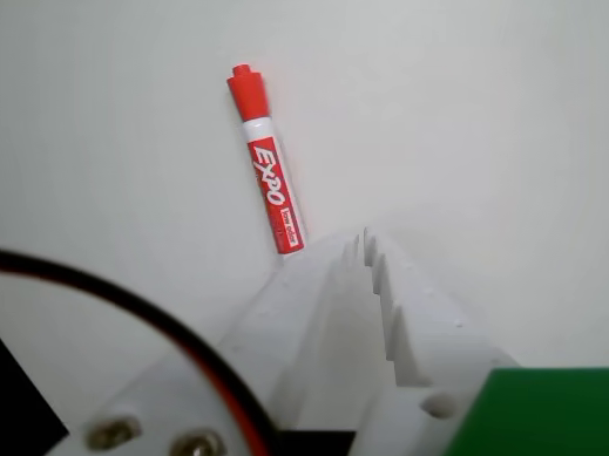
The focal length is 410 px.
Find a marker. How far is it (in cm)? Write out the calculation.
Location: (248, 84)
Edges: (252, 163), (282, 154)
Size in pixels = sqrt((282 - 252)**2 + (163 - 154)**2) = 31 px
Real size ~ 1.5 cm
Distance = focal length * real size / size in pixels = 410 * 1.5 / 31 = 19.8 cm
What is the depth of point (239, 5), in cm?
21.0
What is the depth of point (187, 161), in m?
0.226
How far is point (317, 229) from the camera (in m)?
0.229
